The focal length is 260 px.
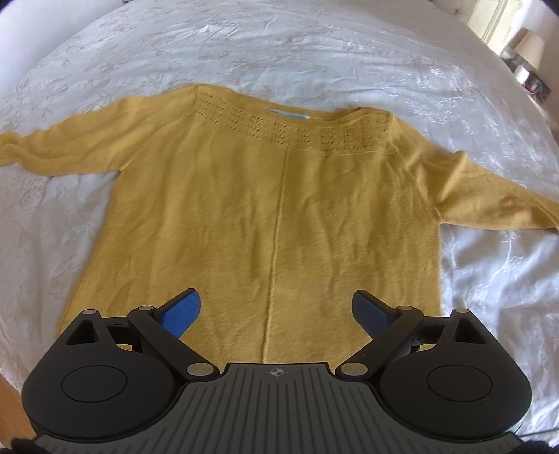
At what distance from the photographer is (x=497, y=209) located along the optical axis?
0.294 m

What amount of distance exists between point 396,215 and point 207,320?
0.736 ft

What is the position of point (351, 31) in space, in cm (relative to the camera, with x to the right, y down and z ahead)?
(20.0, -53.9, 51.8)

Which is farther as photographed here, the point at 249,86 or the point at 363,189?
the point at 249,86

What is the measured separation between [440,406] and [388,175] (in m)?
0.295

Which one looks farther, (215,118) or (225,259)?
(215,118)

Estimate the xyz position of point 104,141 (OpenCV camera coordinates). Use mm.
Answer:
(-236, -126, 283)

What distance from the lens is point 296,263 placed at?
0.779 feet

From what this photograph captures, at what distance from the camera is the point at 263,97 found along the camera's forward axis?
0.341 m

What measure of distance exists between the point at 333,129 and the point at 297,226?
162mm

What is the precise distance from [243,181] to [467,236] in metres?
0.295

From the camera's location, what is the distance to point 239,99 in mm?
335

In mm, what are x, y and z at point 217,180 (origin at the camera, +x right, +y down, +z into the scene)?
(-63, -58, 271)

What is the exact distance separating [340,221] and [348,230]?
0.040ft

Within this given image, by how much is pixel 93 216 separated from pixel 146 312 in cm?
22.2

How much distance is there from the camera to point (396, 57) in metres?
0.478

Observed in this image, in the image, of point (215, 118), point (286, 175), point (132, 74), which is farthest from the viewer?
point (132, 74)

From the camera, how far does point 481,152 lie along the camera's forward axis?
34.9 centimetres

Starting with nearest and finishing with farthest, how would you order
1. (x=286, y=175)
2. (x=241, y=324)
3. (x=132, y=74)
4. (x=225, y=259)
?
(x=241, y=324)
(x=225, y=259)
(x=286, y=175)
(x=132, y=74)

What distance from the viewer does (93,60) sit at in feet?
1.308

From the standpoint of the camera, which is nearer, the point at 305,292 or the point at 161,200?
the point at 305,292

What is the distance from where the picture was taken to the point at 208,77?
0.350m

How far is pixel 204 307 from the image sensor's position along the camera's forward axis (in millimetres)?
214
